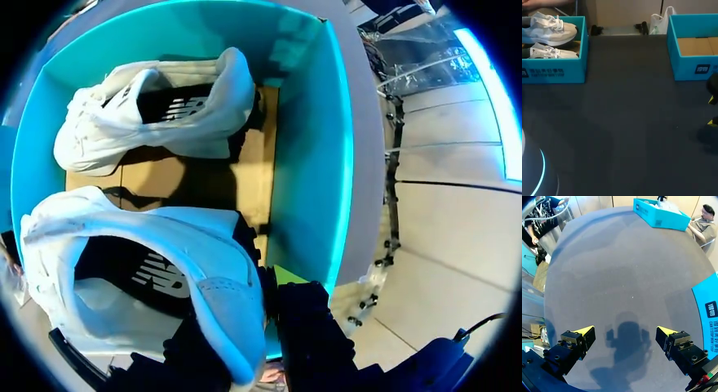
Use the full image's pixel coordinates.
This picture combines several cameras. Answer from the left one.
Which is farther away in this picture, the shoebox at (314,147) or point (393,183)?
point (393,183)

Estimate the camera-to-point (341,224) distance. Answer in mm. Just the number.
96

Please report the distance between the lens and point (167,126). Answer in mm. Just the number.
107

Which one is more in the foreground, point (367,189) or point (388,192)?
point (367,189)

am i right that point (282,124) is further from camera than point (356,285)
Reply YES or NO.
NO

